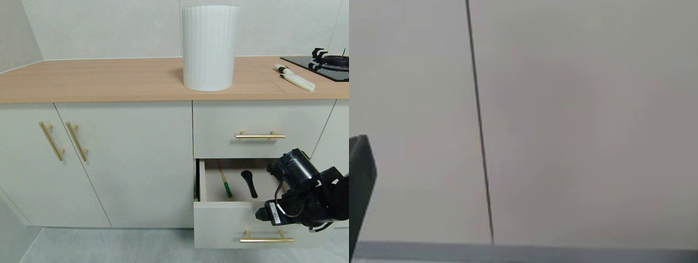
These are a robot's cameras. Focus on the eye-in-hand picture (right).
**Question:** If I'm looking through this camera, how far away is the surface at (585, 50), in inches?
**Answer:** Approximately 23.0 in.

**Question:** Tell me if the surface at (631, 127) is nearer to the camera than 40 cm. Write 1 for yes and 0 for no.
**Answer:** 0

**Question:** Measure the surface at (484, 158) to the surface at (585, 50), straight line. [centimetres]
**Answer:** 20.3 cm

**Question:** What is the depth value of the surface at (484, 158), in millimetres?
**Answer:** Roughly 692 mm.

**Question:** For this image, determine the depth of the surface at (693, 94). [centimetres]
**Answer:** It's 61.2 cm away.

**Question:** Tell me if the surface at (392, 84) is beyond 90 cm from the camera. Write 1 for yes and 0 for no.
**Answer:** 0

